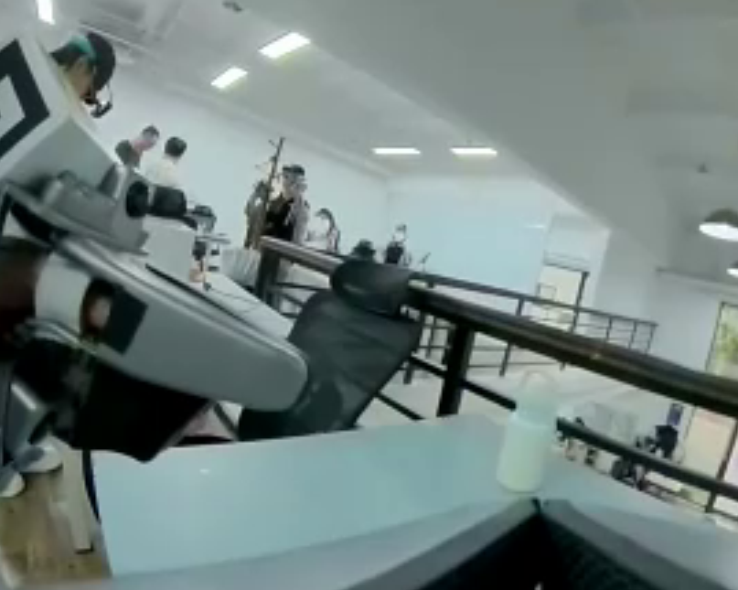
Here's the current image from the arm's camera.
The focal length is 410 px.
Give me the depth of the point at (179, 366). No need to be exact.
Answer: 0.15 meters.
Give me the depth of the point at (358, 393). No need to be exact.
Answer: 1.16 meters.
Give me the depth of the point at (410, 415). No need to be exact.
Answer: 1.37 meters.
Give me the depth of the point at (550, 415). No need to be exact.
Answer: 0.62 meters.
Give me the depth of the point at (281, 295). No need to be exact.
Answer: 2.42 meters.
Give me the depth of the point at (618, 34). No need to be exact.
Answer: 2.92 meters.
